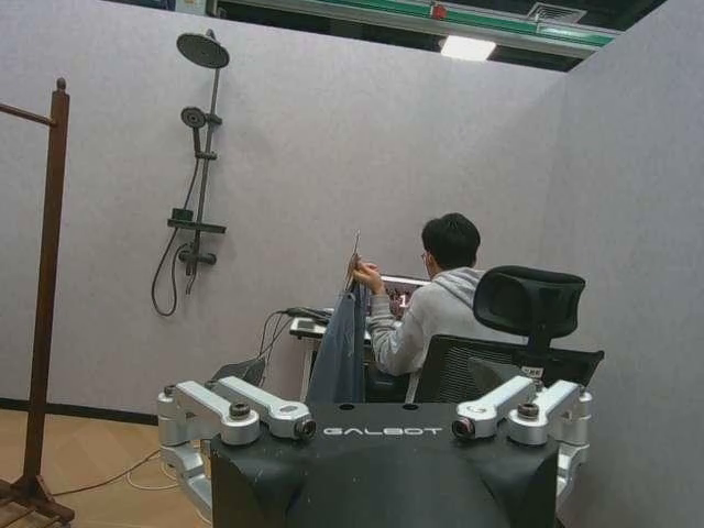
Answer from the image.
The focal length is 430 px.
**Give me the depth of the surface at (680, 208). Give it in m. A rough figure will do.**
1.4 m.

**From the camera, how far is the surface at (18, 376), in m? A rough figure will do.**
2.3 m.

**What's the depth to the surface at (287, 55), in m? A rough figure will do.**
2.2 m.

**So how far away from us is the surface at (565, 131) in this picture, in m? A rough figure will do.**
2.2 m.

**What distance is the surface at (427, 178) from the camera at, in m? A rough figure will do.**
2.3 m.

**How far from the camera would you say the surface at (94, 235) is, in m? A rough figure will do.**
2.2 m.

**Is distance camera to the surface at (305, 234) smaller than 1.3 m? (yes/no)**
No.

